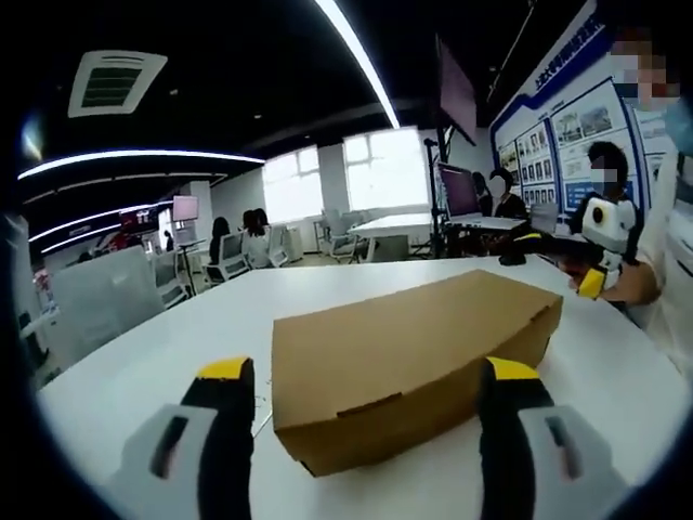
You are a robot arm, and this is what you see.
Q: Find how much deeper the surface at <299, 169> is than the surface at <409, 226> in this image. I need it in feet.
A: 9.9 ft
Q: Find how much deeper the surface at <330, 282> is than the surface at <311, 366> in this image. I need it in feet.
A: 1.7 ft
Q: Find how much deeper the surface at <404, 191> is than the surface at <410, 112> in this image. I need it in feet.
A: 3.2 ft
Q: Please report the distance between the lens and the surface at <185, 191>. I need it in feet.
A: 14.5 ft
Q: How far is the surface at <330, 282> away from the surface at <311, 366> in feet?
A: 1.7 ft
